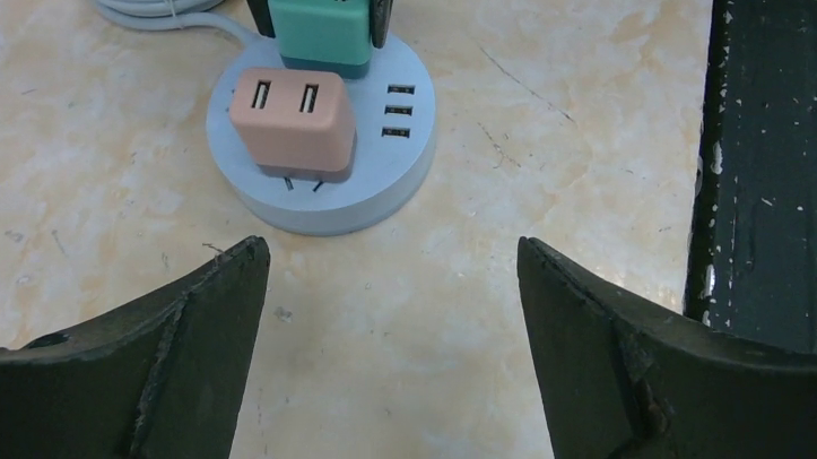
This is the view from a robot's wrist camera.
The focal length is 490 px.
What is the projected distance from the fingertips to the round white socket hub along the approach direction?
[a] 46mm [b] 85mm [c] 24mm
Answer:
a
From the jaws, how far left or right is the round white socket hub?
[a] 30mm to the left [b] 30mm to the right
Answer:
a
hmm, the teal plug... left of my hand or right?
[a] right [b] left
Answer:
b
